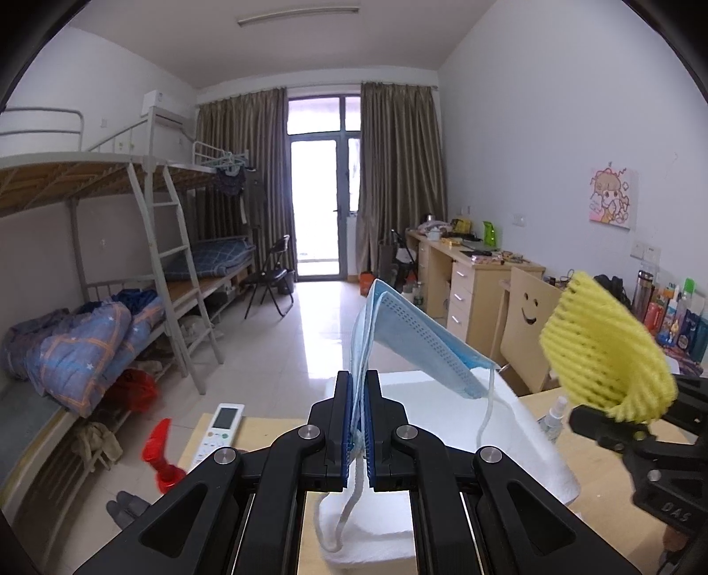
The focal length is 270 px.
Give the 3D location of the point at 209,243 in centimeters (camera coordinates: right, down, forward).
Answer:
(-181.5, -79.9, 297.9)

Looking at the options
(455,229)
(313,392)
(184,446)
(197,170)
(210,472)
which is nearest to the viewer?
(210,472)

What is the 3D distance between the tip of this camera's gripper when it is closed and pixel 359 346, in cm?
1.8

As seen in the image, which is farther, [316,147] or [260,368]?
[316,147]

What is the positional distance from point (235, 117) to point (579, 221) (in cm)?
389.2

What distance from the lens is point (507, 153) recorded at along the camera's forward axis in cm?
168.5

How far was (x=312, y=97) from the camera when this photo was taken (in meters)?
2.842

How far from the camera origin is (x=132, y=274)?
2.062m

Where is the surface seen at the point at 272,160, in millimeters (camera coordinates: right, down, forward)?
(-1069, -1895, 3023)

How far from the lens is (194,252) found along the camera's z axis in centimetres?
276.4

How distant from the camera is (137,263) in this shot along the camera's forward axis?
213.3cm

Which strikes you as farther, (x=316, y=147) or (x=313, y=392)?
(x=316, y=147)

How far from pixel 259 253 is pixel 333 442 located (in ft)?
11.763

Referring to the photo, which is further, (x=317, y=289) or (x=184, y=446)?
(x=317, y=289)

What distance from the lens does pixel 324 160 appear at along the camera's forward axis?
126.99 inches

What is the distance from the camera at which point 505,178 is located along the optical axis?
180.5 cm

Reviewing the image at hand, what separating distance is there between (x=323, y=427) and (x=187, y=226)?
387.0 cm

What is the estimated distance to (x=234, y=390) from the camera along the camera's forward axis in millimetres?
1551

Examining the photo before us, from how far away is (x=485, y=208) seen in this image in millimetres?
2248

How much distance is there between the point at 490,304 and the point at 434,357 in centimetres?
158.2

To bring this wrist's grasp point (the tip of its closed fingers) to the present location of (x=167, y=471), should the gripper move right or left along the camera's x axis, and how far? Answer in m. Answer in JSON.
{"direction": "left", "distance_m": 0.120}

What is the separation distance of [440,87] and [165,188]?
3618mm

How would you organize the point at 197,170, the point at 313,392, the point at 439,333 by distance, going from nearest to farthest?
the point at 439,333, the point at 313,392, the point at 197,170

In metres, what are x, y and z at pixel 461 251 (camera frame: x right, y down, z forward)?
(0.761, -0.402, 1.835)

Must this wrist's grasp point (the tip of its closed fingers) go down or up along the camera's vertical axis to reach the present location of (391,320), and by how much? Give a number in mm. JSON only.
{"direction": "up", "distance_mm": 28}

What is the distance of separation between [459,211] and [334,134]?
75.41 inches

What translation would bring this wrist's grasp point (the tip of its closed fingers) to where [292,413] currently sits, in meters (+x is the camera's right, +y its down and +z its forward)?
(-0.351, 0.551, 1.268)
